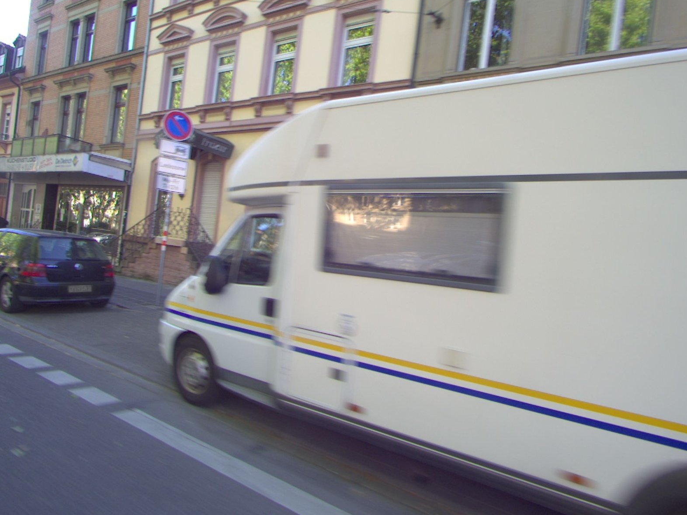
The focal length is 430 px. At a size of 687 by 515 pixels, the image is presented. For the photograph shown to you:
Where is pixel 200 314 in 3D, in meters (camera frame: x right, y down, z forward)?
(-1.39, 0.54, 4.17)

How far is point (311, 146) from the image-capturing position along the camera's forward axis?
3332 mm

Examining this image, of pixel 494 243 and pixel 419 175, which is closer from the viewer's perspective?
pixel 494 243

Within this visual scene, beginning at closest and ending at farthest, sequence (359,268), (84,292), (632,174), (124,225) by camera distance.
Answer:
1. (632,174)
2. (359,268)
3. (84,292)
4. (124,225)

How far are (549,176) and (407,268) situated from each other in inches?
38.7

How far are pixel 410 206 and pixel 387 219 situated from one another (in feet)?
0.60

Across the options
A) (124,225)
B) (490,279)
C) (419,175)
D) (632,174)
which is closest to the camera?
(632,174)

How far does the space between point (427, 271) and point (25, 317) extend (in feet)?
23.7

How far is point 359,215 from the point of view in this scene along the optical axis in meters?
3.15

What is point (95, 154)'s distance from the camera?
14.7 meters

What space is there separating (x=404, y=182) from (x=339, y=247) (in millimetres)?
685

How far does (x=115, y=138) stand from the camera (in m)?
17.3

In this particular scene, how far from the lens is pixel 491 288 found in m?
2.58

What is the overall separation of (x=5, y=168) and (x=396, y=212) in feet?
67.8

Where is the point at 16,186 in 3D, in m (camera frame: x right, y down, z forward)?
(-16.30, -3.42, 21.12)

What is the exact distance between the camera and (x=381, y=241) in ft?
10.0

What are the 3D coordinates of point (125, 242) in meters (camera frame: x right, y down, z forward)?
(-8.08, -0.54, 15.78)

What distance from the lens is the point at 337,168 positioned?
10.5ft

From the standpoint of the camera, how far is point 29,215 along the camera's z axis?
69.7ft

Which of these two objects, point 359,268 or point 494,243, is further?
point 359,268

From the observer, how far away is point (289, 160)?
11.4 feet

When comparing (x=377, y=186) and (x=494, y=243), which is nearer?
(x=494, y=243)

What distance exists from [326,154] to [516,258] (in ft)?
4.93
